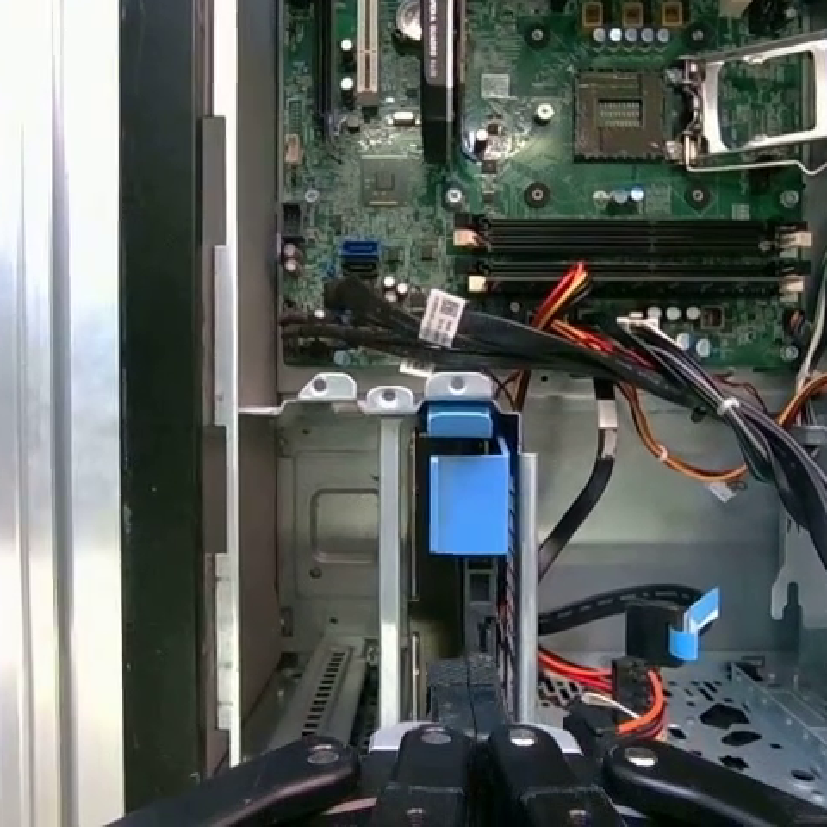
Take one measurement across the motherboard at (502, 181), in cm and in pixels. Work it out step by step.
Actual size ≈ 24.3 cm
Endpoints: (282, 180), (802, 184)
Apparent size = √((802 − 282)² + (184 − 180)²) = 520 px
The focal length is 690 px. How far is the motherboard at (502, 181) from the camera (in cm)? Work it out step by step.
Distance from the camera = focal length × actual size ÷ apparent size = 690 × 24.3 ÷ 520 = 32.2 cm
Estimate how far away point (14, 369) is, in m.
0.337
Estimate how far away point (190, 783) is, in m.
0.164
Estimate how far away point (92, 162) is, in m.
0.335
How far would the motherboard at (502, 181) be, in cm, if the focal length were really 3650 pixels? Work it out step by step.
Distance from the camera = focal length × actual size ÷ apparent size = 3650 × 24.3 ÷ 520 = 170.6 cm
